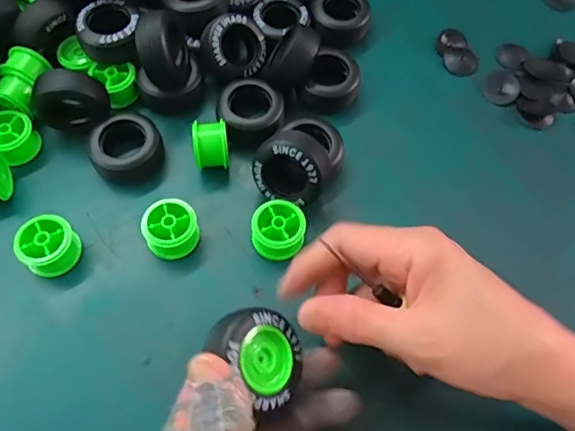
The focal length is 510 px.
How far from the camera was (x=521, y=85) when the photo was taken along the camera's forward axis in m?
0.403

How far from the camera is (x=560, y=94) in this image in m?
0.404

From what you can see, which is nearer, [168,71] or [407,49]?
[168,71]

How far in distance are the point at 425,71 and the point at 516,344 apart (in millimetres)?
266

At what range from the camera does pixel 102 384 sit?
292 mm

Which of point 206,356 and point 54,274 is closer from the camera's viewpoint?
point 206,356

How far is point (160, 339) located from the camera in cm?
30.9

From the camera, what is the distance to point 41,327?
0.304 m

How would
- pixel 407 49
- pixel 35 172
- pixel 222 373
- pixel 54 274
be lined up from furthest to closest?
pixel 407 49, pixel 35 172, pixel 54 274, pixel 222 373

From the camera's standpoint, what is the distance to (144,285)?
0.324 metres

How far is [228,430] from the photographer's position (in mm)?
205

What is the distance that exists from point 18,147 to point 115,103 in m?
0.073

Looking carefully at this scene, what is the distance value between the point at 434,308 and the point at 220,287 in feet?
0.476

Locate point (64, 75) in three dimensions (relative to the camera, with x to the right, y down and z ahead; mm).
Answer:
(-150, -95, 344)

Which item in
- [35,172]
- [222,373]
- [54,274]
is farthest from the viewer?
[35,172]

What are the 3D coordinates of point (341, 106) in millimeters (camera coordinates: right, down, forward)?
(43, -86, 399)

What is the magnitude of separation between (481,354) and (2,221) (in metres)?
0.306

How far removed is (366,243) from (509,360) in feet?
0.270

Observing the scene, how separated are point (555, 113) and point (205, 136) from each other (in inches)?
10.75

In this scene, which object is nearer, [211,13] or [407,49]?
[211,13]

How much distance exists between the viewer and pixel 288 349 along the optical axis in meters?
0.253

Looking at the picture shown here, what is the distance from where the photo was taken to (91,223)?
13.48 inches

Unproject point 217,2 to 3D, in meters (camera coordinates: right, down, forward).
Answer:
(-0.054, -0.162, 0.388)
